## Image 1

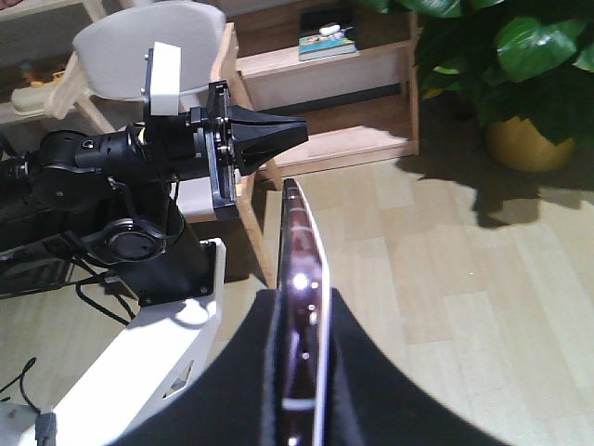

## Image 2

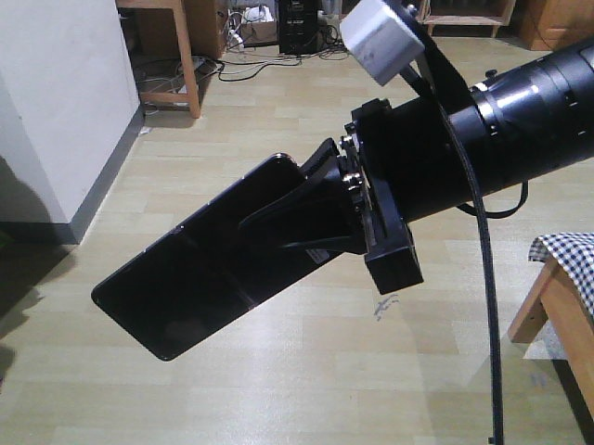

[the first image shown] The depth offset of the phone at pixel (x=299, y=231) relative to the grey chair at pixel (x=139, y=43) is -4 feet.
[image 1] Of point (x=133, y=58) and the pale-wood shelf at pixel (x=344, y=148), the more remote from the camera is the pale-wood shelf at pixel (x=344, y=148).
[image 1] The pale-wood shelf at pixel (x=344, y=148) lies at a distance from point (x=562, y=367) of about 3 feet.
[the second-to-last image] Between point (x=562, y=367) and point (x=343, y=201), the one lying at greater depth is point (x=343, y=201).
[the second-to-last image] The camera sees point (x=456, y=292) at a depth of 4 feet.
